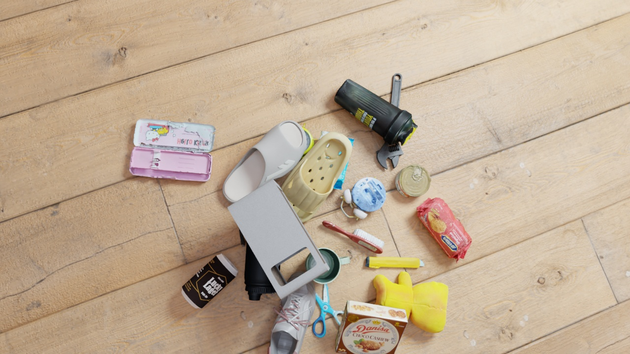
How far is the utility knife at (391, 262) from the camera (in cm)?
116.8
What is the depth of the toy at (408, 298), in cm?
112.5
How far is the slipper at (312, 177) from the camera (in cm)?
109.7
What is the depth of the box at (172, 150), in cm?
114.6
